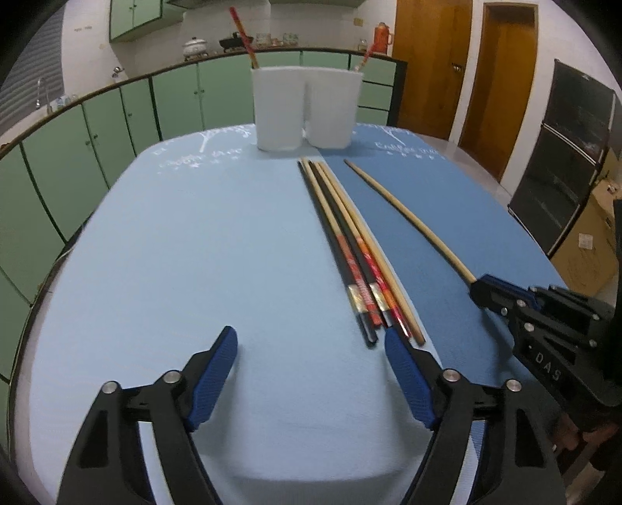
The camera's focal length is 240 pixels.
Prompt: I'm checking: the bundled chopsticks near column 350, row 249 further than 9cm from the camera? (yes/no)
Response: yes

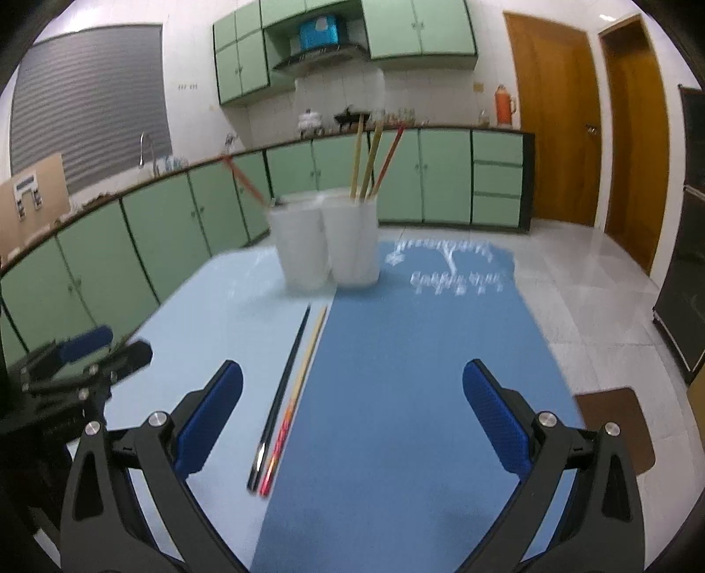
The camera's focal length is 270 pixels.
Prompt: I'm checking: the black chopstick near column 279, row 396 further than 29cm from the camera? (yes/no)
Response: no

